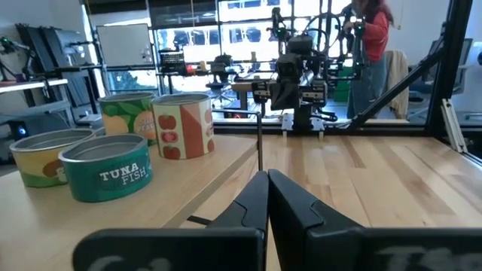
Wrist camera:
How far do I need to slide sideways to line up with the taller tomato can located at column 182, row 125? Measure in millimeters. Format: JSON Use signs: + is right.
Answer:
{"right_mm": -69}
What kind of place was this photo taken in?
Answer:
It looks like a robotics lab or workshop, with wooden tabletops and equipment near large windows.
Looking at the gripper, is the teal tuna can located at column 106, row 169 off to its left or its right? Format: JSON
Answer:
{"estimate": "left"}
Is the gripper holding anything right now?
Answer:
No, the gripper isn't holding anything.
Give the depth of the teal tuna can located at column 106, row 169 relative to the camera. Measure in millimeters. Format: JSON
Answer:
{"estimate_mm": 173}
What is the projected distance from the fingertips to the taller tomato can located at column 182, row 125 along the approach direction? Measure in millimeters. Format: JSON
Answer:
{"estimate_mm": 129}
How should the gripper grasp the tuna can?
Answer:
Grip it around its sides.
